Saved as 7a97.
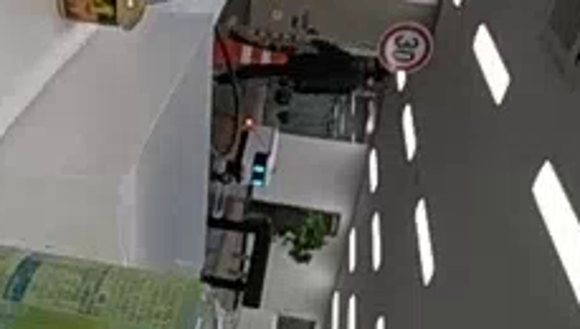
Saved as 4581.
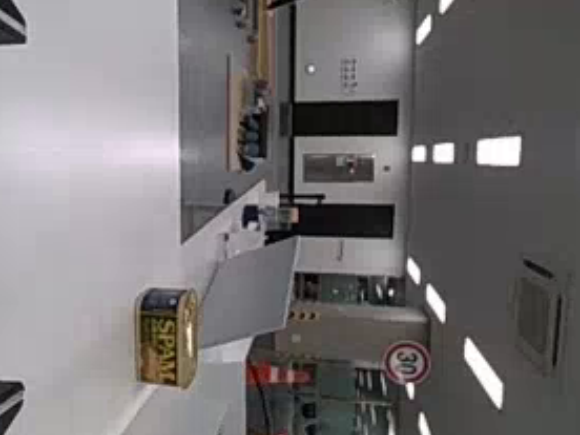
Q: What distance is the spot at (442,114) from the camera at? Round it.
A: approximately 24 ft
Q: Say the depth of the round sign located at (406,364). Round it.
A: approximately 16 ft
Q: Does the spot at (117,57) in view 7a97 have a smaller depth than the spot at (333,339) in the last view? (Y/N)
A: Y
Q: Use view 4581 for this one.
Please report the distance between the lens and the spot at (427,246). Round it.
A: approximately 26 ft
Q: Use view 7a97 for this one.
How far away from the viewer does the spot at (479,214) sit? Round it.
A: approximately 16 ft
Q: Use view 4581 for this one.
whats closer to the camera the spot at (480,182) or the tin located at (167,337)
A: the tin located at (167,337)
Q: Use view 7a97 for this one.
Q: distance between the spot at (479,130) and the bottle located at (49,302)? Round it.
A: approximately 18 ft
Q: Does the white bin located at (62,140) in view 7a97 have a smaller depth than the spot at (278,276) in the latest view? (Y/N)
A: Y
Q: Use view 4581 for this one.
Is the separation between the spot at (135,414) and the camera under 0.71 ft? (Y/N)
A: N
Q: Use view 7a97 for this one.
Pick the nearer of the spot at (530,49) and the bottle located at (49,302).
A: the bottle located at (49,302)
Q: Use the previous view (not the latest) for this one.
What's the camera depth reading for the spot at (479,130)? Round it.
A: approximately 17 ft
